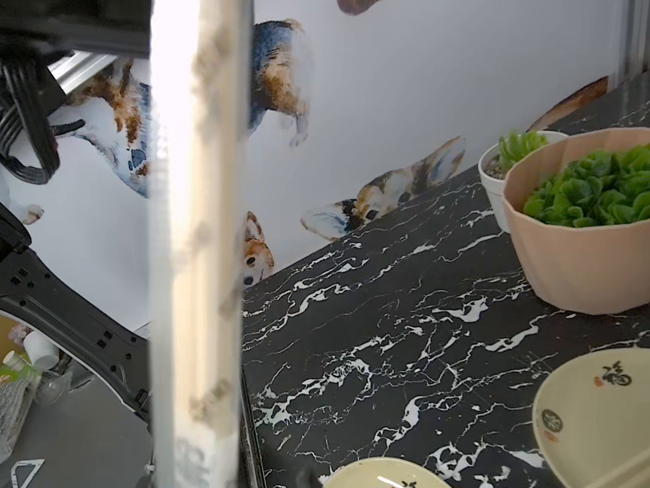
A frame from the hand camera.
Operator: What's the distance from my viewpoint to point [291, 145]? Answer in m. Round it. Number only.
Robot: 0.63
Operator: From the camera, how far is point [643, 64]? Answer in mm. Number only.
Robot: 732
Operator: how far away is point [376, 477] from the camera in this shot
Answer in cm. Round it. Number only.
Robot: 38
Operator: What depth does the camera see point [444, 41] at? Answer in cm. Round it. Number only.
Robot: 63
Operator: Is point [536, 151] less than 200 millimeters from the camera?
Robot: Nope.
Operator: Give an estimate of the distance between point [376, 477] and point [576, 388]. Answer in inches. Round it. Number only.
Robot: 7
